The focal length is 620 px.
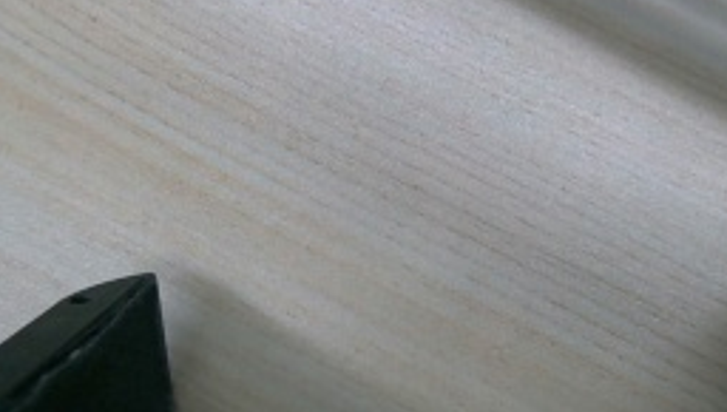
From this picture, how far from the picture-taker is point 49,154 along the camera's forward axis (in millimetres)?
108

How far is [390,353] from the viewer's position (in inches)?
3.80

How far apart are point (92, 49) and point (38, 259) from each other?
37 mm

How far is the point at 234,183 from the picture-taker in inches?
4.11

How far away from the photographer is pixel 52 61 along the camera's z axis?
0.111 meters

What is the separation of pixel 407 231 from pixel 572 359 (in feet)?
0.109

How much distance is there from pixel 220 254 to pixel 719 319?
81 millimetres

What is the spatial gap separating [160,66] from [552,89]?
6.6cm

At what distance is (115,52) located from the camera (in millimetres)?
111

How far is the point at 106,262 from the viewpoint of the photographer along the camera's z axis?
0.103 m

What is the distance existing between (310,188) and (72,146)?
4.1 centimetres

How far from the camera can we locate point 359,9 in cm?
10.8

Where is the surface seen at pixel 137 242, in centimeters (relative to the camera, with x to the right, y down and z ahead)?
(-3.7, 0.6, 10.4)

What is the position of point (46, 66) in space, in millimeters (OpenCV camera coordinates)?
(-53, -23, 111)

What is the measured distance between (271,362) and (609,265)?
0.185 ft

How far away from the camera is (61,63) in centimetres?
11.1

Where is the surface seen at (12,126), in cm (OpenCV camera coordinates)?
(-5.9, -1.3, 11.0)

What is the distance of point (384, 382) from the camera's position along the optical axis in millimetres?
96
